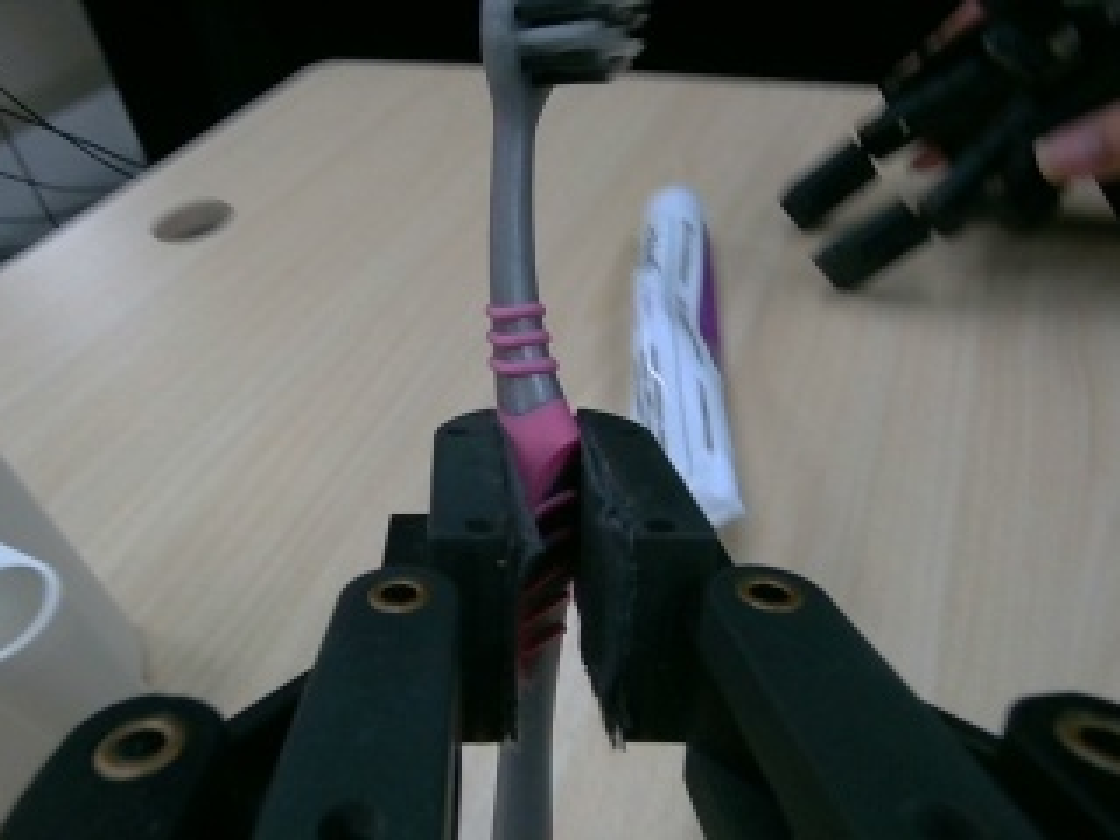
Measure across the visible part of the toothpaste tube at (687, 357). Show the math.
Real span ≈ 3.1 cm
Edge pixels: (636, 364), (719, 353)
Span in pixels = √((719 - 636)² + (364 - 353)²) = 84 px
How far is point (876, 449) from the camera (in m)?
0.26
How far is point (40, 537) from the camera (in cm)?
19.1
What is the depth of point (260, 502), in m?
0.28
